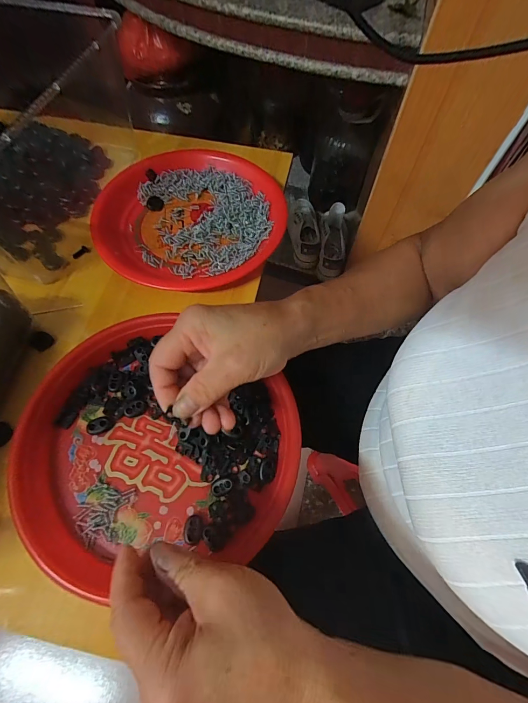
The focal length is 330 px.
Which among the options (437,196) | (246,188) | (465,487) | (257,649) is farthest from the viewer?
(437,196)

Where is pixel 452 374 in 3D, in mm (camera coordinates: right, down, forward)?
(118, 14, 204)

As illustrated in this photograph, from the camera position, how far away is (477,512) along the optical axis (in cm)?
17.7

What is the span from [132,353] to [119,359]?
0.59 inches

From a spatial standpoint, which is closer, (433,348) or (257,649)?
(257,649)

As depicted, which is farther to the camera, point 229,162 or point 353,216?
point 353,216

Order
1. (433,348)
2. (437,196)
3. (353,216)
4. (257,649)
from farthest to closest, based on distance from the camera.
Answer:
1. (353,216)
2. (437,196)
3. (433,348)
4. (257,649)

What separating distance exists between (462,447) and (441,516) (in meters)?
0.043

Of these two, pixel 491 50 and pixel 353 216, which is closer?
pixel 491 50

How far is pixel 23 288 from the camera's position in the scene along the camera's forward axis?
376mm

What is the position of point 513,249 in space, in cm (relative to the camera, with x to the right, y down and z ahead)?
(14.7, -6.0, 19.2)

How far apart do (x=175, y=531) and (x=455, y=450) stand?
22.3 centimetres

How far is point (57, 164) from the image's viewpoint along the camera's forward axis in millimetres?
445

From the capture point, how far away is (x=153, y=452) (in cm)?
29.9

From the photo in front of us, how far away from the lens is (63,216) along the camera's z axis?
420 millimetres

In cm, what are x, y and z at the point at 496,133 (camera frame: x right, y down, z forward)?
(37.1, -34.9, 52.3)

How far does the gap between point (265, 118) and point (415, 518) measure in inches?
48.33

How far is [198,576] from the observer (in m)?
0.179

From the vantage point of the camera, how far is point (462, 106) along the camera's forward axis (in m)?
0.479

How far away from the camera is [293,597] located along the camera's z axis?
327 millimetres

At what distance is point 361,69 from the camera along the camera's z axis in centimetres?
52.3

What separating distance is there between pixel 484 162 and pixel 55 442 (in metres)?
0.753

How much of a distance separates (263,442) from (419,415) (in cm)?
13.8
